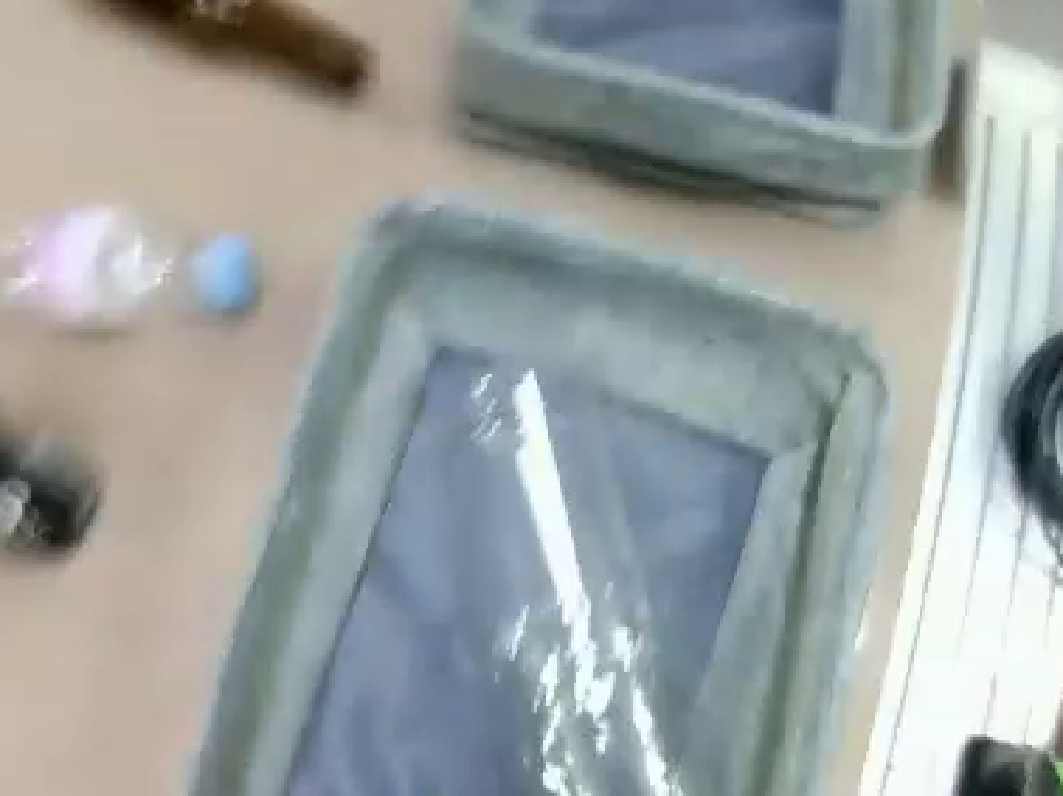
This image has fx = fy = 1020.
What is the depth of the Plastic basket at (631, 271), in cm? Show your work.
Physical size ≈ 22.2 cm
Edge pixels: (266, 545), (846, 706)
Size in pixels = √((846 − 266)² + (706 − 545)²) = 602 px
Distance from the camera = focal length × physical size ÷ size in pixels = 1020 × 22.2 ÷ 602 = 37.6 cm
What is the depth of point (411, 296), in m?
0.427
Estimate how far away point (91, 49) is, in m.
0.474
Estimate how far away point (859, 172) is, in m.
0.419
